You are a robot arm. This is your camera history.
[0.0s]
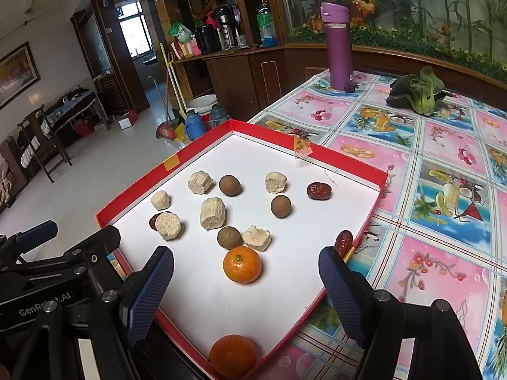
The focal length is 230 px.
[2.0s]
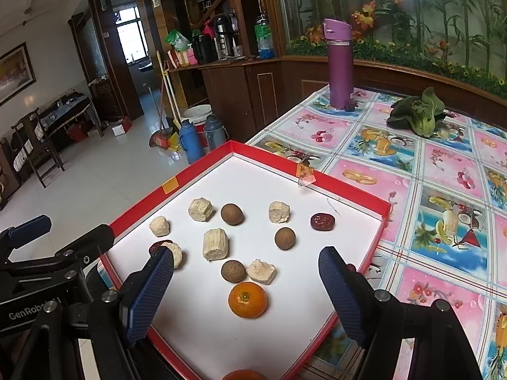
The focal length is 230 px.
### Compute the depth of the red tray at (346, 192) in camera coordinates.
26.1 cm

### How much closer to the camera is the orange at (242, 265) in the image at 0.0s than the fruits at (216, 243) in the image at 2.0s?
4.1 cm

